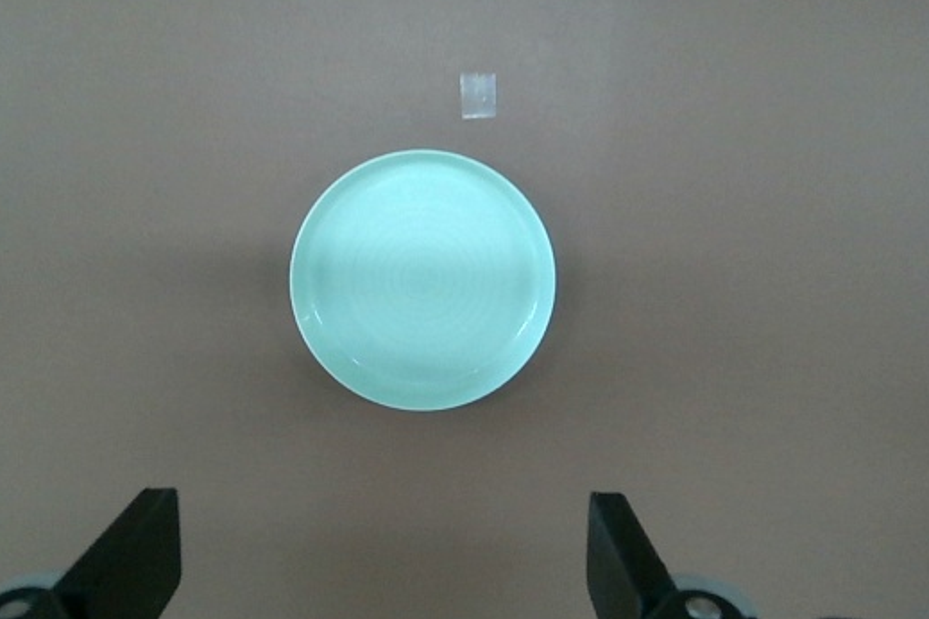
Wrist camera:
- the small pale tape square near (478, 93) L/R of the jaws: Right
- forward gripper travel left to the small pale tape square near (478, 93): 0.330 m
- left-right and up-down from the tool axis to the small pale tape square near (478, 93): 0.044 m to the right, 0.139 m up
